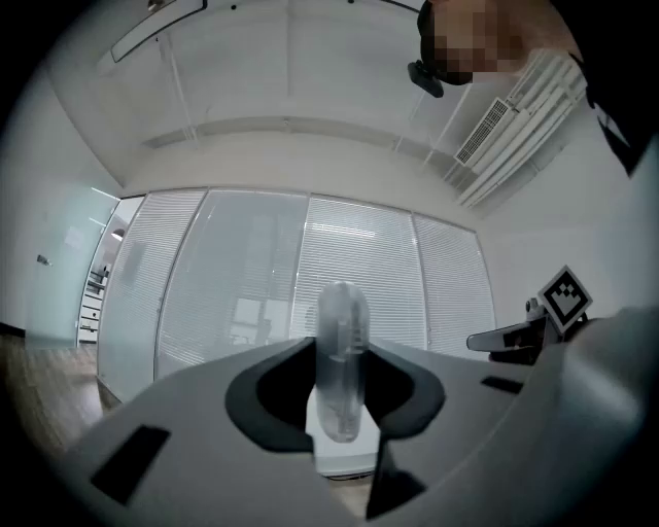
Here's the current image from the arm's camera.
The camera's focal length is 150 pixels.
Question: How much farther from the viewer is point (449, 188) than point (311, 192) in centimetres?
Answer: Approx. 34 centimetres.

Question: Tell me the distance from the viewpoint to point (404, 130). Answer in centimetres.
Answer: Approx. 138 centimetres.

Question: Tell me: point (306, 132) or point (215, 236), which is nearer the camera?
Answer: Point (215, 236).

Question: Give me the depth of point (205, 251). Answer in centimetres.
Answer: Approx. 102 centimetres.

Question: Using depth, how far is point (205, 251) from point (449, 188) in centimetres?
Answer: Approx. 276 centimetres.

